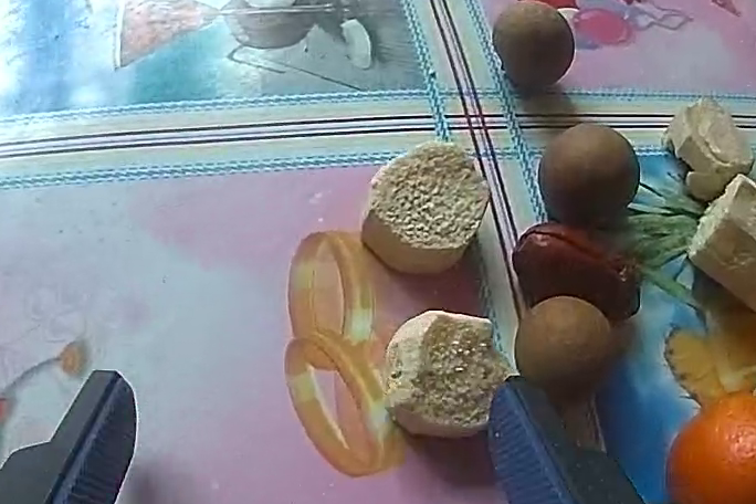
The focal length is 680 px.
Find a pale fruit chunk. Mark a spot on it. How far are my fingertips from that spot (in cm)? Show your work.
Where the fingertips would meet: at (309, 402), depth ≈ 13.1 cm
Pale fruit chunk: at (443, 368), depth ≈ 12.4 cm
Forward = object depth - fingertip depth = 12.4 - 13.1 = -0.7 cm
Right of the fingertips ≈ 2.5 cm
Down from the fingertips ≈ -0.8 cm
Total distance = √(forward² + right² + down²) = √((-0.7)² + 2.5² + (-0.8)²) = 2.7 cm
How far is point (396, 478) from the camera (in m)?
0.127
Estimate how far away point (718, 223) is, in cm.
13.9
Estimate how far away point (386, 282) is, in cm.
14.8
